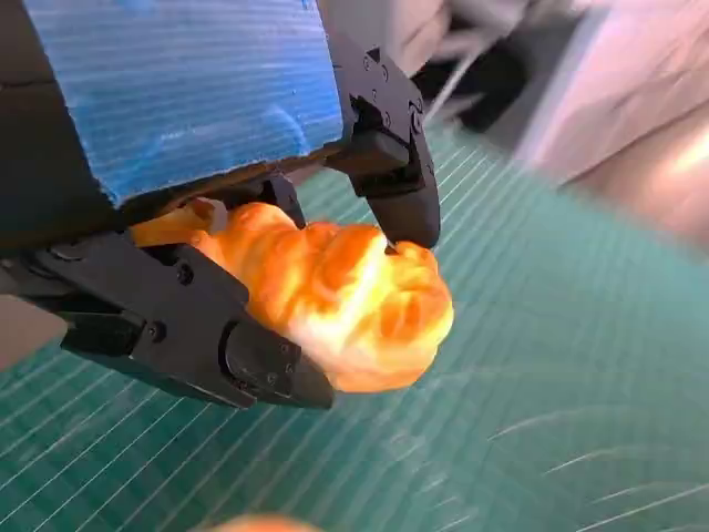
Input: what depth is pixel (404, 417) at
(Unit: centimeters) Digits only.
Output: 19.0
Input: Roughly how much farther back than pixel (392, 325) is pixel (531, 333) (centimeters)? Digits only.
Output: 11.8
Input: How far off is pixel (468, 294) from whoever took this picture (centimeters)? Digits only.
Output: 25.4
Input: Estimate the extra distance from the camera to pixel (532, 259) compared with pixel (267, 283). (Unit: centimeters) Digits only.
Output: 16.9
